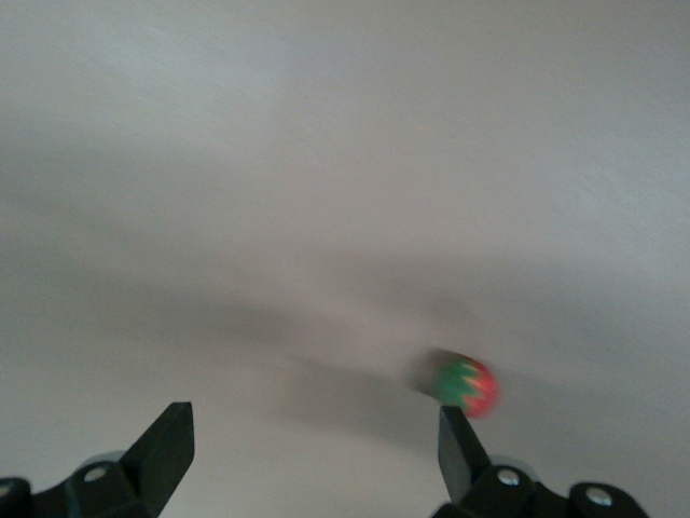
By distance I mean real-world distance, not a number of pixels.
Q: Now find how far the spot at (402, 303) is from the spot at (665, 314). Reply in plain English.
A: Best guess: 14.1 cm.
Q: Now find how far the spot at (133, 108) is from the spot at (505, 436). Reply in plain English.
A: Best guess: 27.5 cm.
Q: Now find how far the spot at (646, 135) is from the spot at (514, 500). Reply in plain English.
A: Best guess: 19.3 cm.
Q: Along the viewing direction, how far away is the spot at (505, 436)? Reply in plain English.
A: Roughly 24.4 cm.
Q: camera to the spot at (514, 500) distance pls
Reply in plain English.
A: 9.6 cm.
